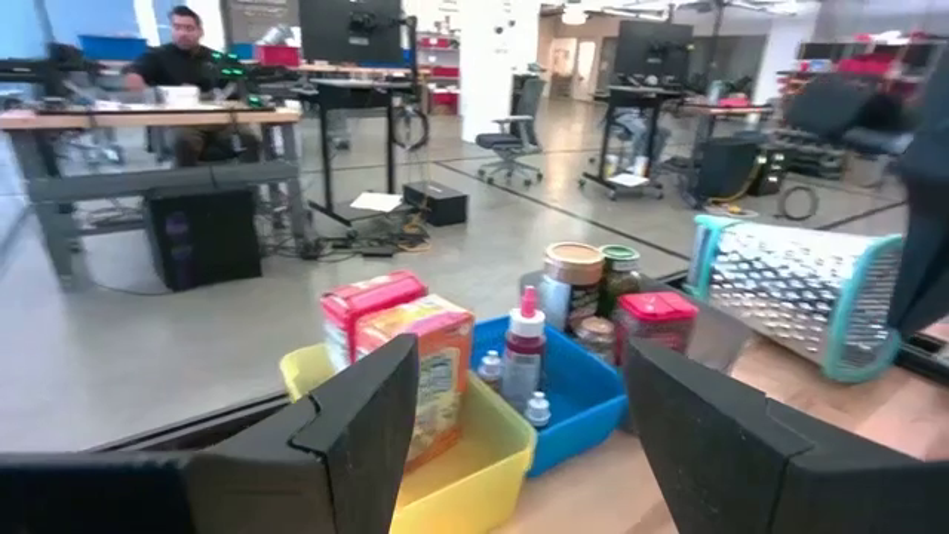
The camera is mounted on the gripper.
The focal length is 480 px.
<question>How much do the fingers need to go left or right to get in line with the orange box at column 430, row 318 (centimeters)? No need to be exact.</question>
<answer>Left 4 cm</answer>
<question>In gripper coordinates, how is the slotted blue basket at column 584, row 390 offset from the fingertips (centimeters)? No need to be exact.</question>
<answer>Right 8 cm, then down 19 cm, then forward 26 cm</answer>
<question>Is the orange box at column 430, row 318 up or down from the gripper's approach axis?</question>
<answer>Down</answer>
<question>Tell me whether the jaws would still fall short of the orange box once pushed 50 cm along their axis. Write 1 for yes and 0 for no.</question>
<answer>0</answer>
